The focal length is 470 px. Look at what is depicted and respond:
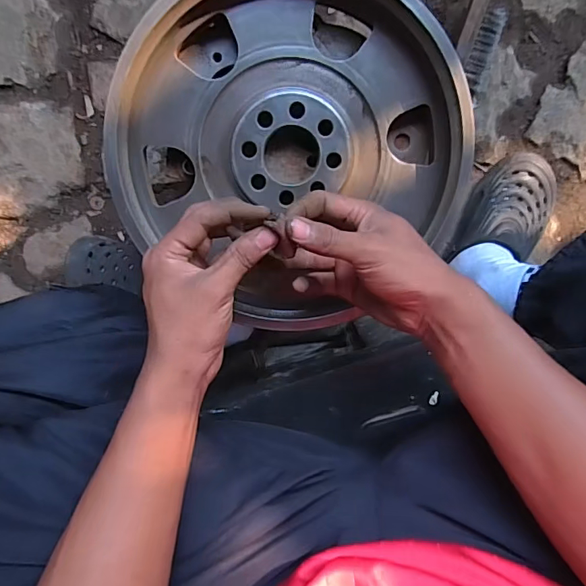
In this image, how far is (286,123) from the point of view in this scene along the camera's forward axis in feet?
1.338

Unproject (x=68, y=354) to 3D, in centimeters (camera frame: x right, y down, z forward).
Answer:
(-21.5, 5.8, 44.7)

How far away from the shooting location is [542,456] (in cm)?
30.2

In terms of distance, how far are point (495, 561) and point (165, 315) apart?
0.284m

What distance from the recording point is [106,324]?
19.59 inches

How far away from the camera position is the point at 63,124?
65.7cm

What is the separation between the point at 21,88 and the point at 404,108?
555 mm

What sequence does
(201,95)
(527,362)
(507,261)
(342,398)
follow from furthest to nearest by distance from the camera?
(507,261), (342,398), (201,95), (527,362)

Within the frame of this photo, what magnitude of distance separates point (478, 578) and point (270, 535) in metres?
0.146

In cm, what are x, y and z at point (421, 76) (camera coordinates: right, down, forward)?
(11.2, -18.9, 40.3)

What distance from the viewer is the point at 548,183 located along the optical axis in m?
0.637

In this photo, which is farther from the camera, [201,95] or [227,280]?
[201,95]

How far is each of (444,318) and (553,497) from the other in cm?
13.0

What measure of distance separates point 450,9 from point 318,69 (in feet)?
1.252

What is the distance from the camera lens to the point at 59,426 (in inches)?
14.70

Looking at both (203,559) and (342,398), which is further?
(342,398)

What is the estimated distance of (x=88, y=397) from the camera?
412 millimetres

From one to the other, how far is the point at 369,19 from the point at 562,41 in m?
0.432

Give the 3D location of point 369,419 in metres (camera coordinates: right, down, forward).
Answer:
(0.080, 0.131, 0.490)

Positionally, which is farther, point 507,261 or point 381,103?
point 507,261

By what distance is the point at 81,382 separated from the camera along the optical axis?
42.3 cm

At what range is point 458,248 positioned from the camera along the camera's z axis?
24.98 inches

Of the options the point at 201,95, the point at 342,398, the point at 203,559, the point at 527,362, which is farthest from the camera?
the point at 342,398
